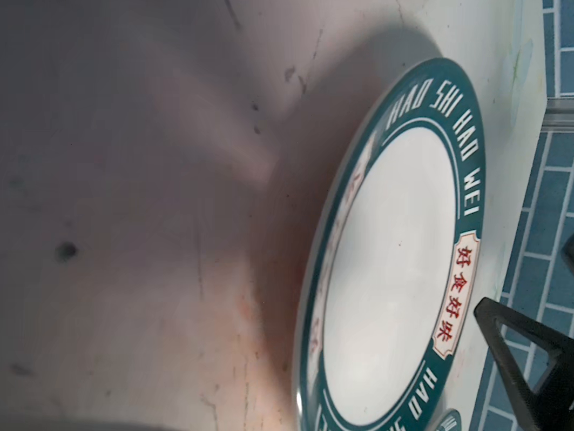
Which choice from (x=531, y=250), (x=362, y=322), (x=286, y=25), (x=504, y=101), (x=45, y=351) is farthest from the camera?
(x=531, y=250)

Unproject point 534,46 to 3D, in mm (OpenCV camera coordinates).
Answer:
(239, -152, 327)

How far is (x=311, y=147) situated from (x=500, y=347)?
0.571 feet

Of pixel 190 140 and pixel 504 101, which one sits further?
pixel 504 101

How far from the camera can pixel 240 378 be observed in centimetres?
10.2

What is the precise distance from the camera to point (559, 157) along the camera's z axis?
0.469 metres

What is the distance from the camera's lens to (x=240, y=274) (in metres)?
0.097

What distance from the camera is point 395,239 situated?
0.496ft

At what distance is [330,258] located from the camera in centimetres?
9.2

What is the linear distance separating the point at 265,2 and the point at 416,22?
3.31 inches

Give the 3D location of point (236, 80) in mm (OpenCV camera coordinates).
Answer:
(-11, -28, 88)

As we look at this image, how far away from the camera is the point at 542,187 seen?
0.475 meters

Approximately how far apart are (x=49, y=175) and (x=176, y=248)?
2.6 cm

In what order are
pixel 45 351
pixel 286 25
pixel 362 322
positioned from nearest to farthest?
pixel 45 351 → pixel 286 25 → pixel 362 322

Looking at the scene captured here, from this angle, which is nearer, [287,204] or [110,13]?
[110,13]

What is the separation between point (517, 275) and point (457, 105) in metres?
0.430

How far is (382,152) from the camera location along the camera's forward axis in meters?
0.122

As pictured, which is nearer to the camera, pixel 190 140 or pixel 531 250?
pixel 190 140

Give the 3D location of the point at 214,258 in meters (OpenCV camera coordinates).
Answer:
(-0.017, 0.010, 0.090)

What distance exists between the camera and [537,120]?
0.408 metres

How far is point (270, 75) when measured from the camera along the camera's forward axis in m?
0.095

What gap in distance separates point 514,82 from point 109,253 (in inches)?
13.11
